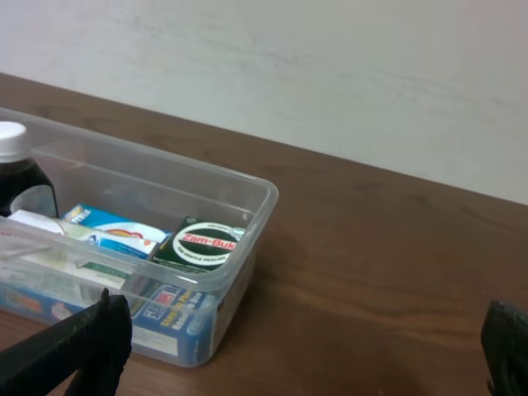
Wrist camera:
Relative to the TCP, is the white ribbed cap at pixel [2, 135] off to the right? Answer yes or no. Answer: no
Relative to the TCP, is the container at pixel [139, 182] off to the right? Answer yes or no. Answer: no
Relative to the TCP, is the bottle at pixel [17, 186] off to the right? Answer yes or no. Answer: no
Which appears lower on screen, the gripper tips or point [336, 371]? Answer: point [336, 371]
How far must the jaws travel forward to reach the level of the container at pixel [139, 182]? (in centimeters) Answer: 25.0 centimeters
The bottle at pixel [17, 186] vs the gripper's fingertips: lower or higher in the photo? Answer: higher
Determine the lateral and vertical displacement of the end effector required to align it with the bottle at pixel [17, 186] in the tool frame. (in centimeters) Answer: left: 23.6 centimeters / down: 4.0 centimeters
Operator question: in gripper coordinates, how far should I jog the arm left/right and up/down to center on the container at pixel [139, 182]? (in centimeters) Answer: left: 16.5 centimeters / down: 6.1 centimeters
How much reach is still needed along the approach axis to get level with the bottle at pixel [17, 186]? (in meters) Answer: 0.191 meters
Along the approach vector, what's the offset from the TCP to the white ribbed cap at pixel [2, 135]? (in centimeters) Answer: 18.9 centimeters
